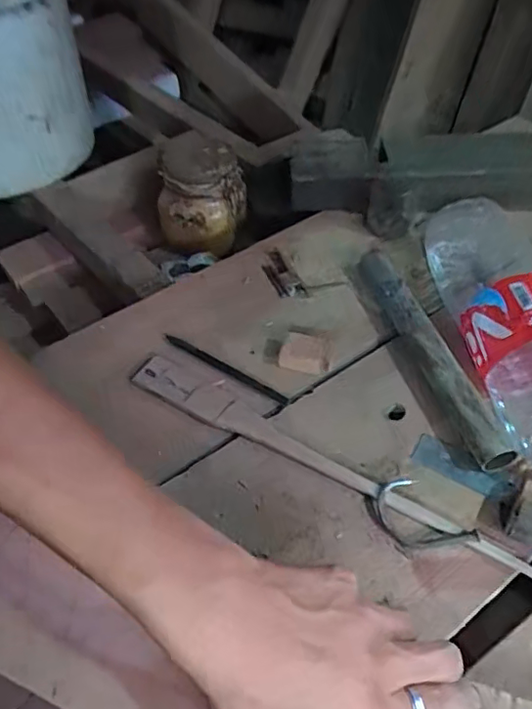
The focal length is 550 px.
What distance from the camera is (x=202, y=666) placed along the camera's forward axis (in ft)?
0.816

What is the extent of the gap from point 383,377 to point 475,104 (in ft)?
1.980

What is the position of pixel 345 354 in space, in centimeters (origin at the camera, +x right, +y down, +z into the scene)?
(7.6, 0.0, 52.7)

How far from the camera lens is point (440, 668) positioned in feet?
0.950

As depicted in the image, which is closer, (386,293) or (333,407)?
(333,407)

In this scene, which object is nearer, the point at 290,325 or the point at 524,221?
the point at 290,325

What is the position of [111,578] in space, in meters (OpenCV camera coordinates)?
(-0.070, 0.102, 0.251)

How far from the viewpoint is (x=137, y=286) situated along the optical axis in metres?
0.657

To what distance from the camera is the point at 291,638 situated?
0.264 metres

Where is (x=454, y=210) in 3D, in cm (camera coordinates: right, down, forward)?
(18.9, -14.5, 55.4)

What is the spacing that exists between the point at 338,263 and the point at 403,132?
0.495 metres

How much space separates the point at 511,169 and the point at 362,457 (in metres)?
0.399

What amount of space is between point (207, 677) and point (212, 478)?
205 millimetres

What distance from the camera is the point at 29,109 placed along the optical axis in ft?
2.353

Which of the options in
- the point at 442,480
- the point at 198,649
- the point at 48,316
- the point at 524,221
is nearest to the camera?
the point at 198,649

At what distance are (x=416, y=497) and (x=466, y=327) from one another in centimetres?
16.4

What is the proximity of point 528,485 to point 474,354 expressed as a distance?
0.120 metres

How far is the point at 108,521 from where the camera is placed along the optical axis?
25.3 centimetres

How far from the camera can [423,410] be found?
479 millimetres

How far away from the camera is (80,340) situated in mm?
539

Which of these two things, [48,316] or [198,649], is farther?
[48,316]

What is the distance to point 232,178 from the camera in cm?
68.5

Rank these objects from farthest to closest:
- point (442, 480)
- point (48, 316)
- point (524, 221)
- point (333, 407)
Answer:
point (48, 316) → point (524, 221) → point (333, 407) → point (442, 480)
